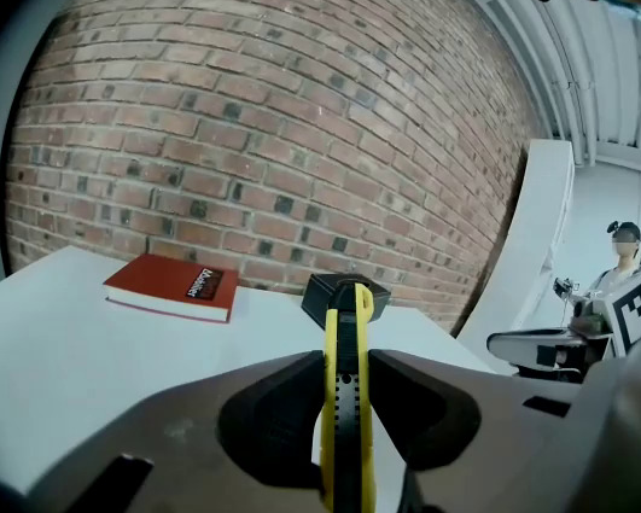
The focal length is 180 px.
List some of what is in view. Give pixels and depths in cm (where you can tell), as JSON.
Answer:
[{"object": "red book", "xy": [172, 286], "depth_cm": 29.3}, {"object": "black tissue box", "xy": [336, 293]}]

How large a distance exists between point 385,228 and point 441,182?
0.283 m

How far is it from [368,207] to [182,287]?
0.479 meters

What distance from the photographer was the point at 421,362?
66mm

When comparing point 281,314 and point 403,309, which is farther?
point 403,309

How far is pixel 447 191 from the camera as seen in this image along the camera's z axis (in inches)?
21.92

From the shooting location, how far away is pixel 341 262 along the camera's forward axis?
1.723 feet

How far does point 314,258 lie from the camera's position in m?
0.497

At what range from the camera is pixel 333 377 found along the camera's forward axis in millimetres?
93

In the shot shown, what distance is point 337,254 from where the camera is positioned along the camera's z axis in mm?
513

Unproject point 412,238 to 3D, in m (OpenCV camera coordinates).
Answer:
(0.314, -0.064, 0.576)

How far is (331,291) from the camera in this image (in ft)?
1.213

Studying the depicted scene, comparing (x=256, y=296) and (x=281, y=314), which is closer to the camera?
(x=281, y=314)

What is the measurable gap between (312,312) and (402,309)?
1.278 ft

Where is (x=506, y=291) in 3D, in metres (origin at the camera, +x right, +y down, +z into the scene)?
(0.955, 0.177, 0.656)

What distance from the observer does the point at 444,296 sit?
2.490 ft

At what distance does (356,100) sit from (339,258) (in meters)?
0.433

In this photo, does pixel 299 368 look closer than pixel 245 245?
Yes
